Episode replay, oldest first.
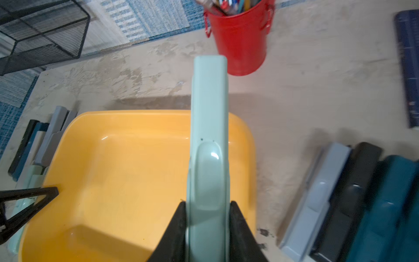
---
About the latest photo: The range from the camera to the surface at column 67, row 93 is forty-five centimetres.
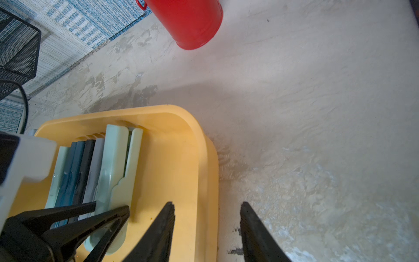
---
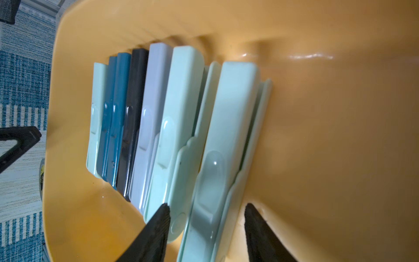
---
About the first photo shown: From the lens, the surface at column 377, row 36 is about twenty-four centimetres away.
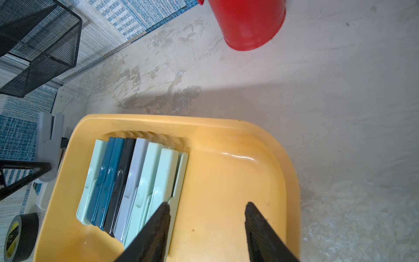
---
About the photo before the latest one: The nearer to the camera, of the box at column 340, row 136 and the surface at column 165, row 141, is the box at column 340, row 136.
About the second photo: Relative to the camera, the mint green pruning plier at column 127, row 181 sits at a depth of twenty centimetres.
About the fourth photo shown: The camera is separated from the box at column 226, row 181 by nineteen centimetres.
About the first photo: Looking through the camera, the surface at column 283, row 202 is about twenty-one centimetres away.
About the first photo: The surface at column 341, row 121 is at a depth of twenty-two centimetres.
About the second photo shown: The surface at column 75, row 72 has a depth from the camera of forty-two centimetres.
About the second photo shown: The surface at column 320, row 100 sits fifteen centimetres from the camera.
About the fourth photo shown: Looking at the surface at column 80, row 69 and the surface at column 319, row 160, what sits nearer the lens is the surface at column 319, row 160.
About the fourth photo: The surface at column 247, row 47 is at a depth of twenty-two centimetres.
